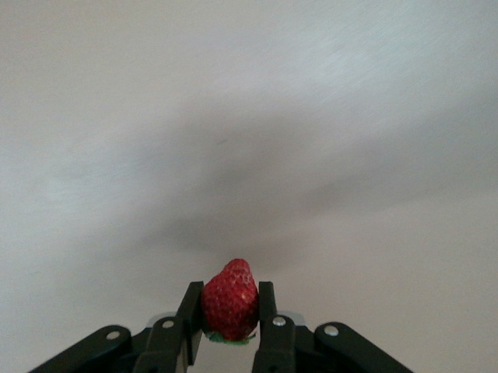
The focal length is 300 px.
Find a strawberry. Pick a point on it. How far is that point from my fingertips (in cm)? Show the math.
Where the fingertips would meet: pixel (231, 297), depth ≈ 16.4 cm
Strawberry: pixel (229, 297), depth ≈ 13.8 cm
Ahead = object depth - fingertip depth = 13.8 - 16.4 = -2.6 cm
Right of the fingertips ≈ 0.1 cm
Down from the fingertips ≈ -0.9 cm
Total distance = sqrt(ahead^2 + right^2 + down^2) = sqrt((-2.6)^2 + 0.1^2 + (-0.9)^2) = 2.8 cm
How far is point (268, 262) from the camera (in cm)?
25.5
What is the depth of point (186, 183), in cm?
24.3
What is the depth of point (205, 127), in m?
0.228
